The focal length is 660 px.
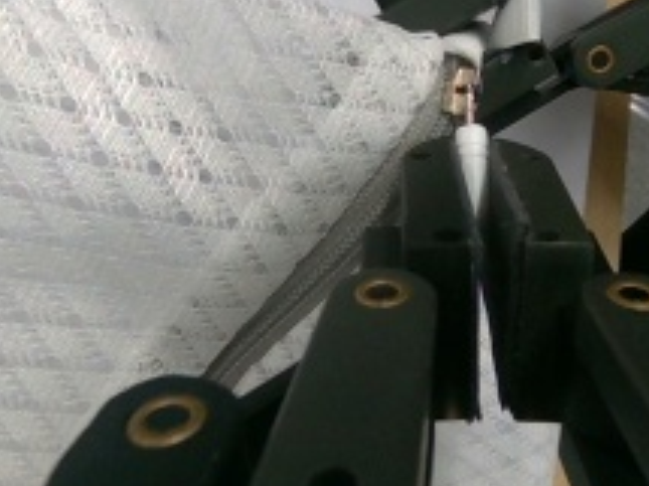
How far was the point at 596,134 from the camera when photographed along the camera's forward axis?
223mm

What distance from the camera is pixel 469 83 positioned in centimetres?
11.5

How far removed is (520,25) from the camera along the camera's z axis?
0.113 m

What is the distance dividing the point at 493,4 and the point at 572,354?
67 millimetres

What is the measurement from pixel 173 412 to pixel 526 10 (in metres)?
0.090

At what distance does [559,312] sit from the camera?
0.078 meters

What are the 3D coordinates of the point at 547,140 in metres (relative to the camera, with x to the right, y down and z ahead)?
(0.075, -0.035, 0.211)

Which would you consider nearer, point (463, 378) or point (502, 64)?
point (463, 378)

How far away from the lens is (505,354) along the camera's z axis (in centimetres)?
8.5

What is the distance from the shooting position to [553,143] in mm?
212

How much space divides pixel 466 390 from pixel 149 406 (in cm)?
4.1

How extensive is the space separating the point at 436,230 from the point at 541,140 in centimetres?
14.5

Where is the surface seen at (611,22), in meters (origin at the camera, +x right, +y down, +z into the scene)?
(0.051, -0.040, 0.110)

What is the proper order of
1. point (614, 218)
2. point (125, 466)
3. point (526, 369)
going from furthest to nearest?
point (614, 218)
point (526, 369)
point (125, 466)

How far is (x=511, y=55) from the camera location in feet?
0.382

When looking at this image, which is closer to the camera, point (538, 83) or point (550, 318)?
point (550, 318)

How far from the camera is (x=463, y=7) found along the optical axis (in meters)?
0.115

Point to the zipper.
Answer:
(315, 288)
